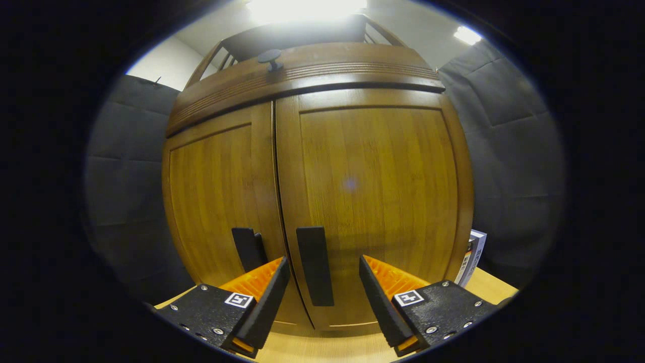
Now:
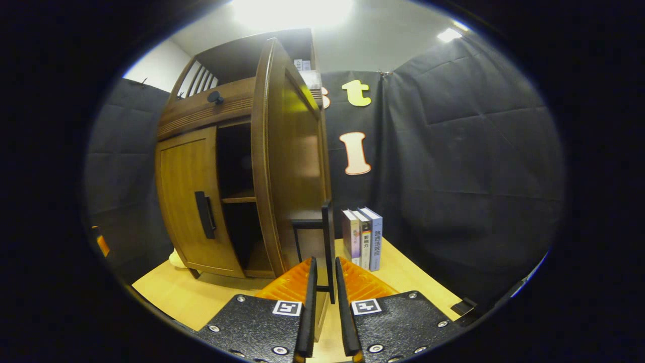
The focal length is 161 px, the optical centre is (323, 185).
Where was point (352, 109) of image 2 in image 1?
hidden
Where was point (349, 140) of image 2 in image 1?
hidden
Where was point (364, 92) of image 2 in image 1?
hidden
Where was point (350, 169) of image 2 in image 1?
hidden
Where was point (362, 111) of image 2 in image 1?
hidden
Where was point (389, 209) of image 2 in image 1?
hidden
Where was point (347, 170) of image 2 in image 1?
hidden
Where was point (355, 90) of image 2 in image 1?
hidden
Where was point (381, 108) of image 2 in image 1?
hidden
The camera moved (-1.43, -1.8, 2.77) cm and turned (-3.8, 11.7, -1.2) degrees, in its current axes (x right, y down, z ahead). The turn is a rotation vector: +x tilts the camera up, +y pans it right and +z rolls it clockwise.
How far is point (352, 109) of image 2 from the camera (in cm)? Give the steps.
In image 1: hidden, so can't triangulate
Depth by eye ≈ 109.6 cm
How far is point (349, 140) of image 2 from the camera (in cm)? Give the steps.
In image 1: hidden, so can't triangulate
Depth by eye ≈ 111.0 cm
